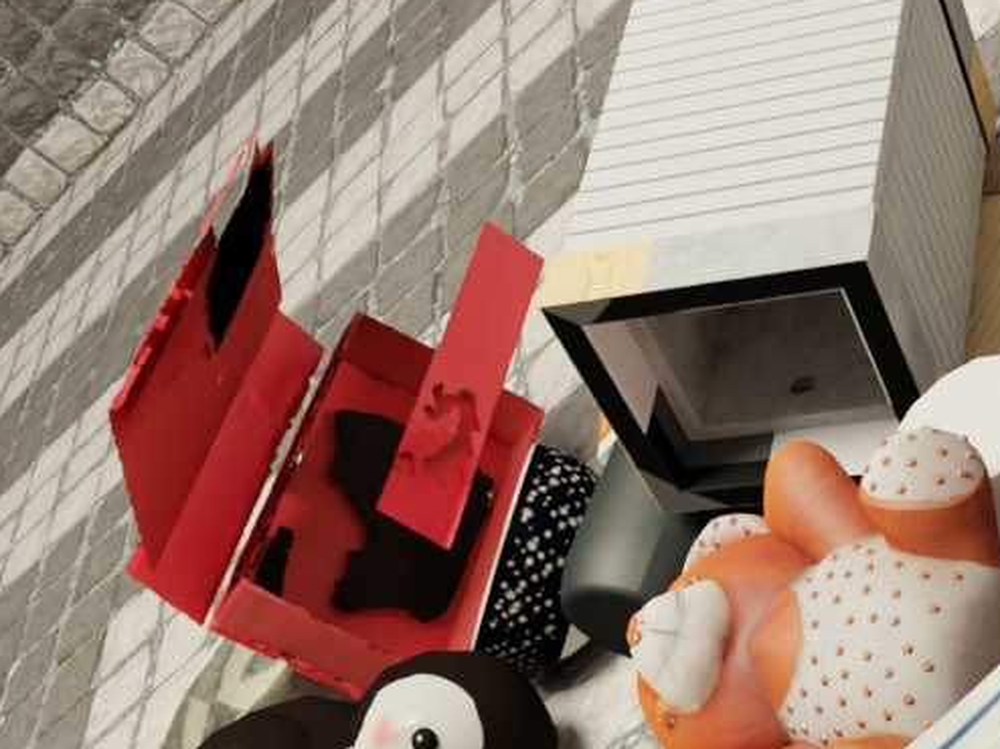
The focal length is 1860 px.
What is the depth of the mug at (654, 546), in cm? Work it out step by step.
Endpoints: (716, 507), (619, 654)
True size ≈ 8.7 cm
Size in the image = √((716 − 619)² + (654 − 507)²) = 176 px
Distance = focal length × true size / size in the image = 1860 × 8.7 / 176 = 91.9 cm
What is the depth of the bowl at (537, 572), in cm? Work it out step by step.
Endpoints: (575, 457), (514, 667)
True size ≈ 11.7 cm
Size in the image = √((575 − 514)² + (667 − 457)²) = 219 px
Distance = focal length × true size / size in the image = 1860 × 11.7 / 219 = 99.4 cm
